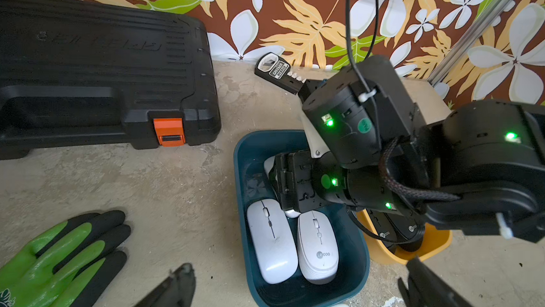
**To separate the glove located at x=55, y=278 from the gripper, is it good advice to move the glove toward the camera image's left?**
yes

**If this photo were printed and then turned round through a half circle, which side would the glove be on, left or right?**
right

